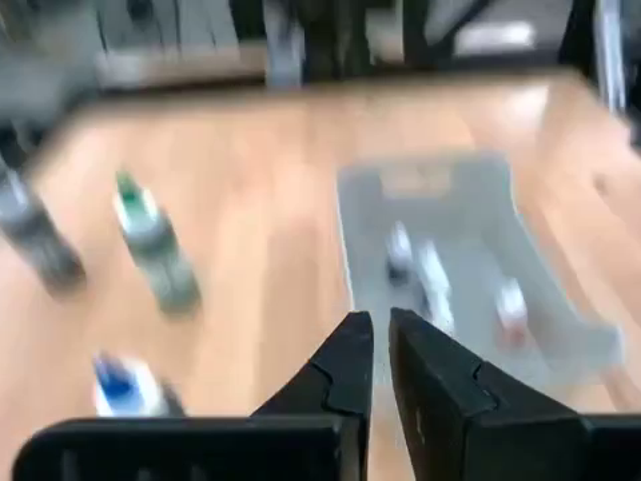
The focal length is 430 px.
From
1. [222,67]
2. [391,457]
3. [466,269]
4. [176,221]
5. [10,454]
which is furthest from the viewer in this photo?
[222,67]

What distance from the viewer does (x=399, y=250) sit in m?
0.366

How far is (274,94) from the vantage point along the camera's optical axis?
624 millimetres

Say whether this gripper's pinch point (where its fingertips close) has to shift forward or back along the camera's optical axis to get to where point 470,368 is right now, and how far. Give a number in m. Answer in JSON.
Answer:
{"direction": "back", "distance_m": 0.038}

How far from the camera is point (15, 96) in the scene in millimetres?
2682

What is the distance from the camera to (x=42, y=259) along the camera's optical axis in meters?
0.361

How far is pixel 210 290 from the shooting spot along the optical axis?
0.368 metres

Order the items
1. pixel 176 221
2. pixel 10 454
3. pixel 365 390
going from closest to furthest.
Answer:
pixel 365 390 → pixel 10 454 → pixel 176 221

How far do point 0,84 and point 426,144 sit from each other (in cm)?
331.2

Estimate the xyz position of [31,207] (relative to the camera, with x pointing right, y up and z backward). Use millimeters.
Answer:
(-223, 25, -339)

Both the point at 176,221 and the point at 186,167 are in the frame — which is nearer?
the point at 176,221

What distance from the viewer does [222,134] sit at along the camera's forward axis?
0.554 metres

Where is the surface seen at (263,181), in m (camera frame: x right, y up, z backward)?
(-0.061, 0.065, -0.474)

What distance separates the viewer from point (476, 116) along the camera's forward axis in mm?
535

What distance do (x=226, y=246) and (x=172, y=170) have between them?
0.155 meters

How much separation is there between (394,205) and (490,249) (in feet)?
0.301

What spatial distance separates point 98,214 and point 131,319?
158 mm

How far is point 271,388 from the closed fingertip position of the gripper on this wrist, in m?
0.212

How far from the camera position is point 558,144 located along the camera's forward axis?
47.7cm

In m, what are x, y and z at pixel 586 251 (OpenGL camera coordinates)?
(0.228, -0.010, -0.360)

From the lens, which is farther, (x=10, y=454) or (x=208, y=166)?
(x=208, y=166)

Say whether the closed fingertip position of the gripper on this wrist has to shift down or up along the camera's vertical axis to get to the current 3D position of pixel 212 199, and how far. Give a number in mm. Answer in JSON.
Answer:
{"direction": "up", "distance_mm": 63}

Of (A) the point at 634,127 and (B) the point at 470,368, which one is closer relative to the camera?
(B) the point at 470,368

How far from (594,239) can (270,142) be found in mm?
362

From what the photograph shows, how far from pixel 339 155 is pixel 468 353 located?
0.436 m

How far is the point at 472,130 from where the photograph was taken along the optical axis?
515 mm

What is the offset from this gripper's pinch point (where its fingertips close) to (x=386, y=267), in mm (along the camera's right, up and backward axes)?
(42, -3, -257)
